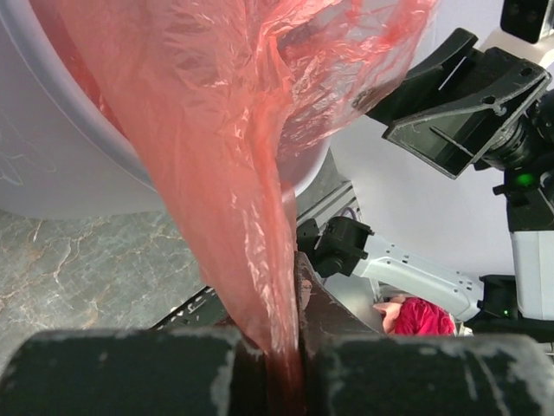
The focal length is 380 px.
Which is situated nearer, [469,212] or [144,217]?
[144,217]

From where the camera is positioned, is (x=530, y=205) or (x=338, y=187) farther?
(x=338, y=187)

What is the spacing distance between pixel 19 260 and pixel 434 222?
2.471 ft

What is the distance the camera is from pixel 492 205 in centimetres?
74.1

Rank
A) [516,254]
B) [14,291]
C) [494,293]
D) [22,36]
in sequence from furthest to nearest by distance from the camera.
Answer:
1. [494,293]
2. [516,254]
3. [14,291]
4. [22,36]

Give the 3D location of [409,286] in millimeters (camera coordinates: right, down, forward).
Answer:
(209, 123, 576)

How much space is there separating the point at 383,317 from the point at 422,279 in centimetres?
40.0

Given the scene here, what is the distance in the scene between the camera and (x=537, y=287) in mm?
460

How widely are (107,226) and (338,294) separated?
50.4 centimetres

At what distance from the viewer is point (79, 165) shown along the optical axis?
0.20 m

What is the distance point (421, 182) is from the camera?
80.2 cm

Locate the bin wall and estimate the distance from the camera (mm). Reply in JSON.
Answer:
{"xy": [0, 130], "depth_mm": 215}

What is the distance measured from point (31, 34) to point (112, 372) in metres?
0.15

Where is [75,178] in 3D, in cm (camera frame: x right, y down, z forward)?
(-11.6, -1.7, 22.2)

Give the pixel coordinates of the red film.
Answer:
(242, 173)

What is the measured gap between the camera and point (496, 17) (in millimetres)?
627

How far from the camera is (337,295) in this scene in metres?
0.78

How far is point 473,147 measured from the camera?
0.957 feet

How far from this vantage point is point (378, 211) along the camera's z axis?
89.1cm
